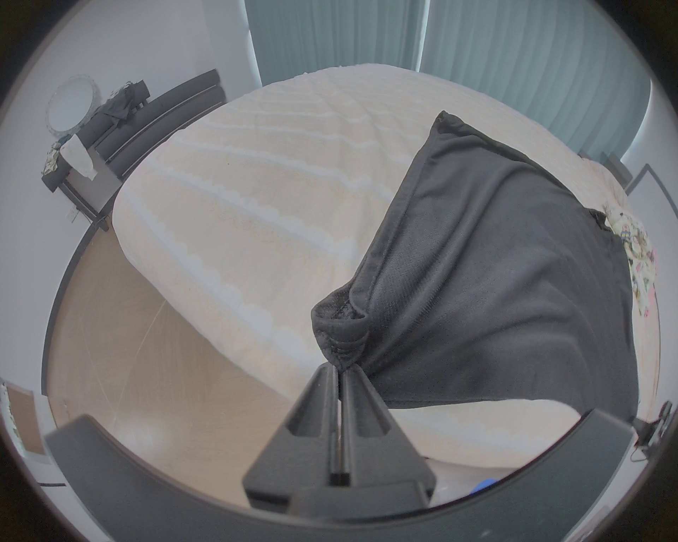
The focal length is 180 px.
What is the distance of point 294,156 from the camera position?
197 millimetres

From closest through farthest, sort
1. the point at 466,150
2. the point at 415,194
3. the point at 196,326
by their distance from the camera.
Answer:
the point at 196,326 → the point at 415,194 → the point at 466,150

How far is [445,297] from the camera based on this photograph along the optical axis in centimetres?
11.3

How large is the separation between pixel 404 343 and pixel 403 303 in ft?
0.081

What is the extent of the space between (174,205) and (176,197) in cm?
1.9

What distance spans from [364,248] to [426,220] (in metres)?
0.058

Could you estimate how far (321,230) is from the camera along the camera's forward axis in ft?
0.479

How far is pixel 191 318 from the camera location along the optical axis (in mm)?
128

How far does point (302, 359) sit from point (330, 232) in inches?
3.74

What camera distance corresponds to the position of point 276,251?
0.139 m

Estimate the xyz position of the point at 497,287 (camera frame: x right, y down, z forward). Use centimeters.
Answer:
(11.9, 1.2, 11.1)

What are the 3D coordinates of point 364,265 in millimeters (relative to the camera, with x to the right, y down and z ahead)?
(18, -4, 123)

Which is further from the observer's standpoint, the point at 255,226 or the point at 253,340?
the point at 255,226

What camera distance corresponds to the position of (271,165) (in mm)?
190

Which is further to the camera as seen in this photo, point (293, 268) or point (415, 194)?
point (415, 194)

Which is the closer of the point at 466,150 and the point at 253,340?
the point at 253,340

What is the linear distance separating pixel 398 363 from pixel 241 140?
1.131 ft

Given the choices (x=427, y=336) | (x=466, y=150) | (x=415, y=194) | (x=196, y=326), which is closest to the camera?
(x=427, y=336)

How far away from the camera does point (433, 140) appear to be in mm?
197

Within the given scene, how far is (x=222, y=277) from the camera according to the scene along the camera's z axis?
13.1 centimetres

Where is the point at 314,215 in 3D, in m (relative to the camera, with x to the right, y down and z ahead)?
(-0.021, -0.048, 0.154)

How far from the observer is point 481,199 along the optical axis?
0.468 feet

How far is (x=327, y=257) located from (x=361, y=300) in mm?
44
